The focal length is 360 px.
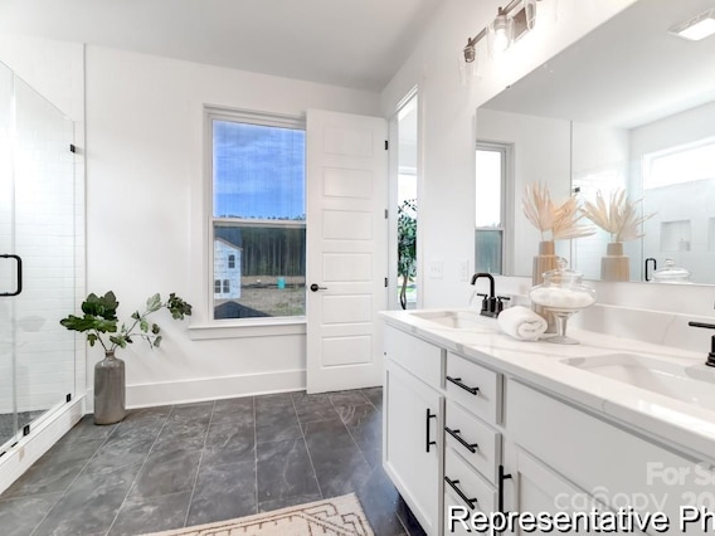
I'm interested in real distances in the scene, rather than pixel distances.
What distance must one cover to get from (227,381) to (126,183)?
171 cm

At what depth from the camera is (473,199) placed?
190 cm

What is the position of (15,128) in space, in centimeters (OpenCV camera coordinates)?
(-200, -82, 222)

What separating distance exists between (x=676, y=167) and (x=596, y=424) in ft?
2.75

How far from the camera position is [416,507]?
1.35 m

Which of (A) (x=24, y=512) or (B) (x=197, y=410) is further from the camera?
(B) (x=197, y=410)

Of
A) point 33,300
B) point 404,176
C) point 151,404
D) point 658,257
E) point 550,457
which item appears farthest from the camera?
point 404,176

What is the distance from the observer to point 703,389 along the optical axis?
76 cm

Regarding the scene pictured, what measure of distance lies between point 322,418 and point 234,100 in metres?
2.58

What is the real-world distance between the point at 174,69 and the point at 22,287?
1863 mm

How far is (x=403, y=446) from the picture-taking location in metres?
1.46

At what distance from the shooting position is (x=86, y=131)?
272 cm

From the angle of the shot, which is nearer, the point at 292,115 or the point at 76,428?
the point at 76,428

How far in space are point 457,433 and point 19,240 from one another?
2702mm

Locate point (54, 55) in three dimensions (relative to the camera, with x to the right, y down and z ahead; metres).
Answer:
(-2.14, -1.51, 2.67)

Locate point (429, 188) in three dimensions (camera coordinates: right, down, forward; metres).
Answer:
(0.49, -0.54, 2.41)

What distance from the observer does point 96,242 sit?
2.75 meters

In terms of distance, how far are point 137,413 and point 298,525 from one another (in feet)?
5.93

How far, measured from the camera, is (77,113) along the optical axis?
2697mm

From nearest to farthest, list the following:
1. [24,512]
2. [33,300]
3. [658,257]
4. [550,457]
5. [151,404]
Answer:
[550,457] < [658,257] < [24,512] < [33,300] < [151,404]

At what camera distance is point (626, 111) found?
1.13 m

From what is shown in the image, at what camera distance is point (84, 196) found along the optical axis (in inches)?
107

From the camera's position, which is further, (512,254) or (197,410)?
(197,410)
